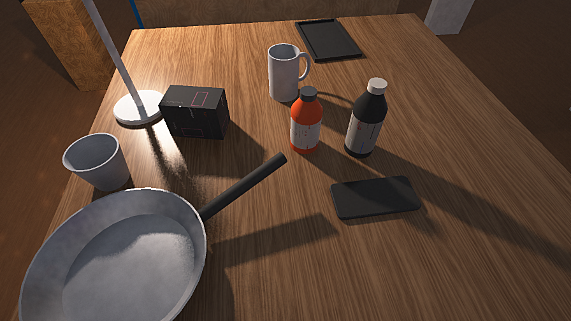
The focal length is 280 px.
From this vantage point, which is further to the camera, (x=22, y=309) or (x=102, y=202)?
(x=102, y=202)

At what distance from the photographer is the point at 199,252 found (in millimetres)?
417

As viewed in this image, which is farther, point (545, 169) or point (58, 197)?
point (58, 197)

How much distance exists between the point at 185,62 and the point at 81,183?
1.391 ft

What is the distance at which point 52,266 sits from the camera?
1.330 ft

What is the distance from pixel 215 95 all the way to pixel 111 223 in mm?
292

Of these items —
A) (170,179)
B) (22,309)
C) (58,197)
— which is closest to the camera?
(22,309)

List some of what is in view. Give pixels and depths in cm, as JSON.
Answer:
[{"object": "bottle", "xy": [306, 121], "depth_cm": 50.5}, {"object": "phone", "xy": [373, 197], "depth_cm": 50.0}, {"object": "tray", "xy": [327, 40], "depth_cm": 86.2}, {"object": "pan", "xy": [126, 256], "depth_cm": 43.5}]

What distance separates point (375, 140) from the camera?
53.7 cm

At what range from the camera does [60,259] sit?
41.7cm

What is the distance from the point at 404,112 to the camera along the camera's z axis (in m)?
0.66

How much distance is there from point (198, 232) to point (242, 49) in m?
0.59

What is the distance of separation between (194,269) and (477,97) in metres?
0.74

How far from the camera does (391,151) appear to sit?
58.1cm

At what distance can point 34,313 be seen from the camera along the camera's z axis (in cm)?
35.9

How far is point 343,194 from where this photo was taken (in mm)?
504

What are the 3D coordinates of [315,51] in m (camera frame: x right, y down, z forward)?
(0.088, -0.317, 0.820)

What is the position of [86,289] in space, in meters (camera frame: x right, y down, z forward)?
(-0.286, 0.186, 0.404)
